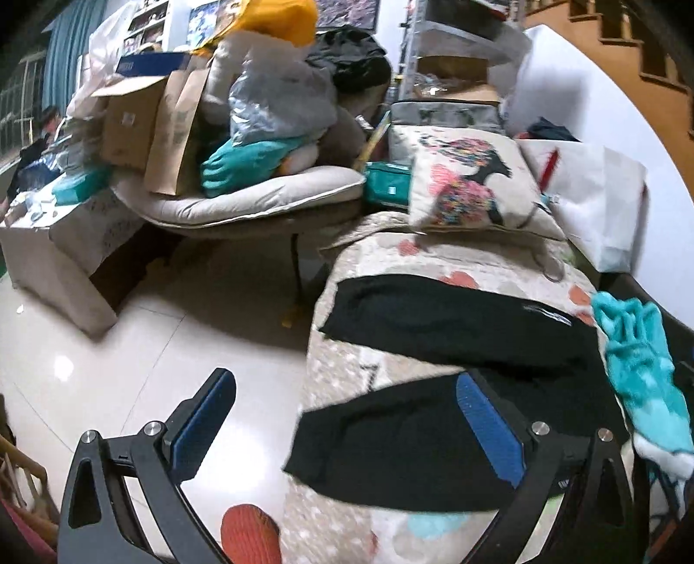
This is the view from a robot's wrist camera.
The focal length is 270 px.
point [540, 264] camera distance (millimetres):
530
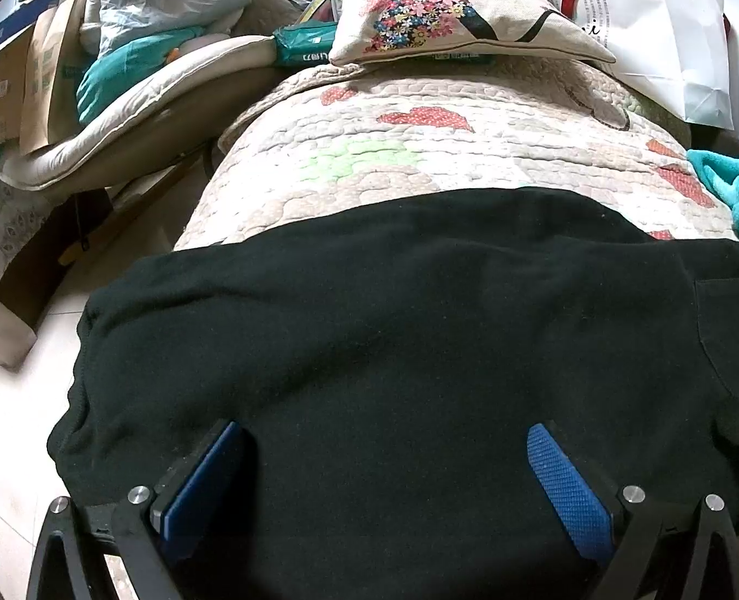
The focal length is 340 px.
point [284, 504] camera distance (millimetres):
89
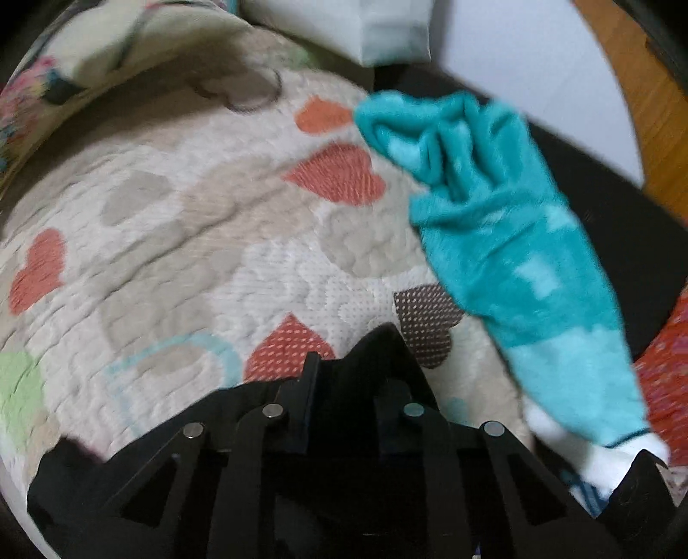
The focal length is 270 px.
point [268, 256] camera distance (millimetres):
190
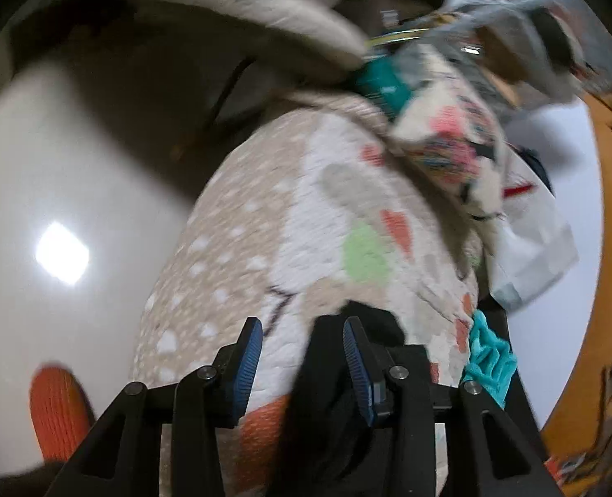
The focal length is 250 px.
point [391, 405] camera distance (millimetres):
64
